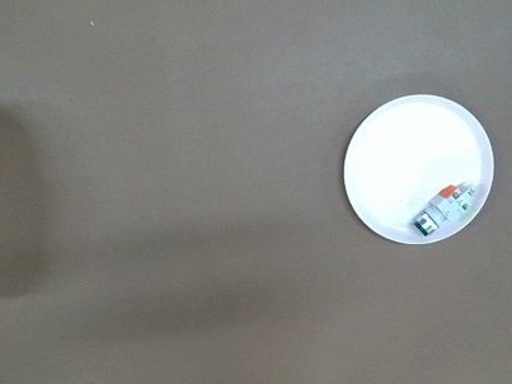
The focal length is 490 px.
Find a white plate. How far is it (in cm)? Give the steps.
Location: (419, 145)
Edge pixels: (344, 169), (493, 169)
Span in pixels = 493 − 344 = 149 px
Real span ≈ 18.4 cm
Depth = focal length × real span / span in pixels = 490 × 18.4 / 149 = 60.5 cm
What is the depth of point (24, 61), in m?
0.616
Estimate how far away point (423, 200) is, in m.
0.624
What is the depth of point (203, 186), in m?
0.635
